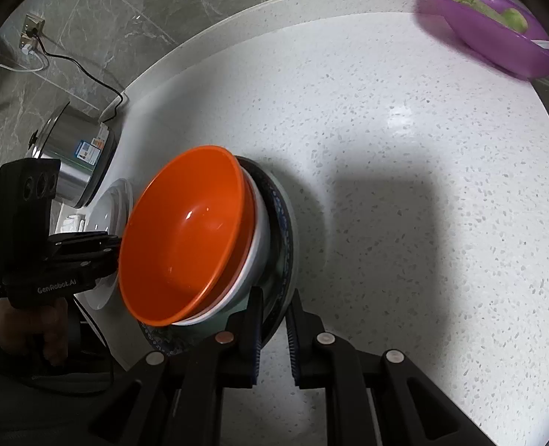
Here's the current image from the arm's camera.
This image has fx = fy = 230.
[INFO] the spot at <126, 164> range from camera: 35.9 cm
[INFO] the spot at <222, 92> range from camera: 26.5 cm
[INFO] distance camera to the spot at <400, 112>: 14.5 cm
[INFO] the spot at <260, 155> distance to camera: 19.4 cm
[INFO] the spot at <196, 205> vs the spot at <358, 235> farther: the spot at <196, 205>
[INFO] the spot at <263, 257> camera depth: 12.1 cm
